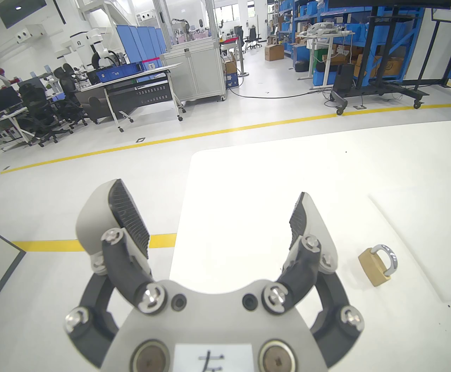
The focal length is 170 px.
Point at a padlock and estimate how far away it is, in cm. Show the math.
Position in the image: (375, 266)
Opposite edges: (370, 247), (389, 279)
Apparent span = √((389 - 370)² + (279 - 247)²) = 37 px
Real span ≈ 4.4 cm
Distance from the camera = focal length · real span / apparent span = 170 · 4.4 / 37 = 20.2 cm
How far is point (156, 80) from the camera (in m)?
2.64
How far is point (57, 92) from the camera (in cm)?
357.8
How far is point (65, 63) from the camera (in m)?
3.33
